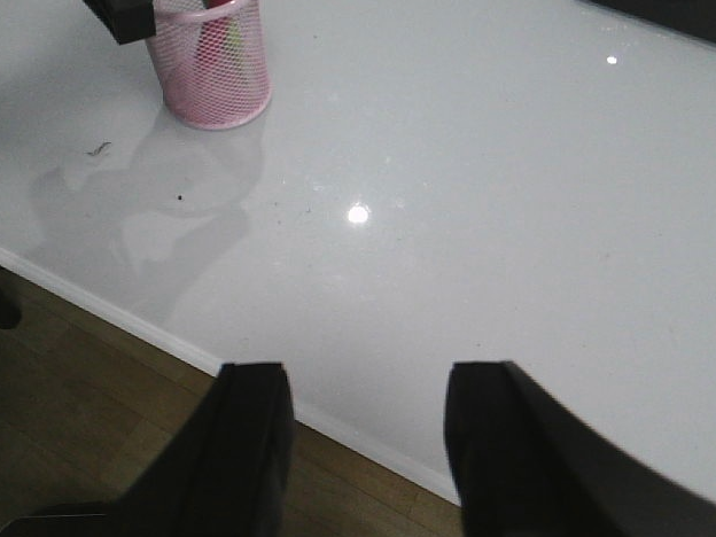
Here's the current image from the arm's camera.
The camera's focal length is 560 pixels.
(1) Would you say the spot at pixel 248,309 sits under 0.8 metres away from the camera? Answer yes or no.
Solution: yes
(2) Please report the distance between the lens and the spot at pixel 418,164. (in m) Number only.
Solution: 0.414
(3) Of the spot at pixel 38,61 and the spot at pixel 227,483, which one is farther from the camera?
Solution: spot at pixel 38,61
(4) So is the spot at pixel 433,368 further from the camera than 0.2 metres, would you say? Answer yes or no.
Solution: yes
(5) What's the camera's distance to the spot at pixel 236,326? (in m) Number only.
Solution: 0.348
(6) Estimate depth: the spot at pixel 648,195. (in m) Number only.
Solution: 0.406
